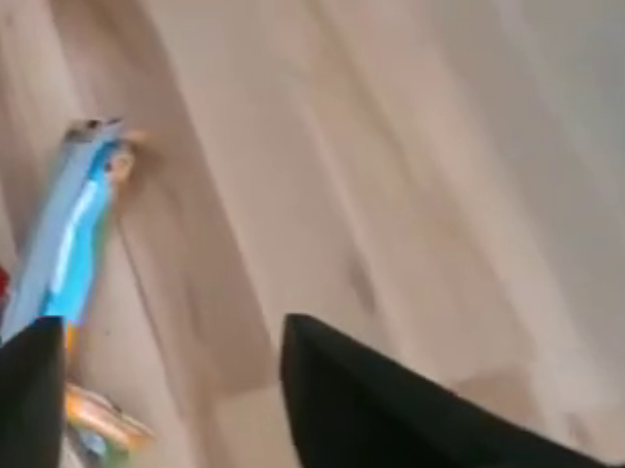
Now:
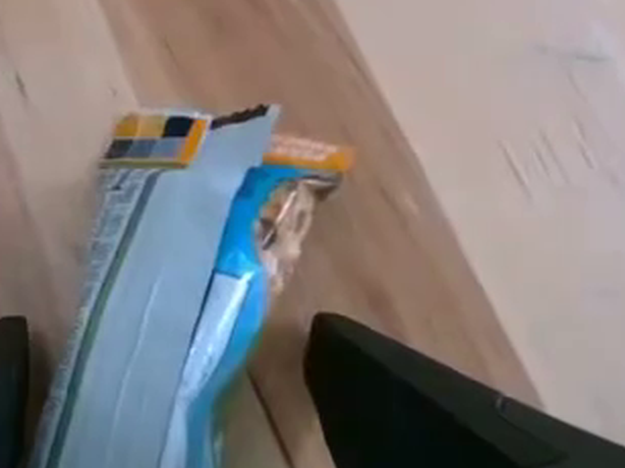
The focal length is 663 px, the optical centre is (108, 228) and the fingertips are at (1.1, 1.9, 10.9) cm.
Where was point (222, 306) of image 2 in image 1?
[88, 192]
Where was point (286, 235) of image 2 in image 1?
[116, 168]
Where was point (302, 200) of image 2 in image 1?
[124, 154]
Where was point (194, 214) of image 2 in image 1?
[84, 159]
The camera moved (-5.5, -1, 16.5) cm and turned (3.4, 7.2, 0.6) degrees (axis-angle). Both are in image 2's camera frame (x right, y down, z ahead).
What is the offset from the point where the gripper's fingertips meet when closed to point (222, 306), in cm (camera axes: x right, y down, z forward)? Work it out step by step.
In image 1: (88, 192)
Lens distortion: small
Corrected for the turn = (88, 192) rotated by (-3.4, -7.2, -0.6) degrees = (4, 232)
Parallax in x = 4 − 222 = -218 px
Pixels from centre = 4 − 108 = -104 px
Depth = (focal length × move right − pixels from centre × move ahead) ÷ parallax = (663 × (-5.5) − (-104) × 16.5) ÷ (-218) = (-3646.5 − (-1716)) ÷ (-218) = -1930.5 ÷ (-218) = 8.9 cm
Right of the camera = (x − centre x) × depth ÷ focal length = (222 − 108) × 8.9 ÷ 663 = 1.5 cm
Down from the camera = (y − centre y) × depth ÷ focal length = (306 − 228) × 8.9 ÷ 663 = 1.0 cm
From the fingertips = (right, down, depth) − fingertips = (1.5, 1.0, 8.9) − (1.1, 1.9, 10.9) = (0.4, -0.9, -2.0) cm
Between the fingers? maybe
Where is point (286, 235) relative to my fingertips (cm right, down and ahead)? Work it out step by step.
In image 1: (116, 168)
Lens distortion: small
Corrected for the turn = (116, 168) rotated by (-3.4, -7.2, -0.6) degrees = (32, 208)
Parallax in x = 32 − 286 = -254 px
Pixels from centre = 32 − 108 = -76 px
Depth = (focal length × move right − pixels from centre × move ahead) ÷ parallax = (663 × (-5.5) − (-76) × 16.5) ÷ (-254) = (-3646.5 − (-1254)) ÷ (-254) = -2392.5 ÷ (-254) = 9.4 cm
Right of the camera = (x − centre x) × depth ÷ focal length = (286 − 108) × 9.4 ÷ 663 = 2.5 cm
Down from the camera = (y − centre y) × depth ÷ focal length = (235 − 228) × 9.4 ÷ 663 = 0.1 cm
From the fingertips = (right, down, depth) − fingertips = (2.5, 0.1, 9.4) − (1.1, 1.9, 10.9) = (1.4, -1.8, -1.5) cm
Between the fingers? no
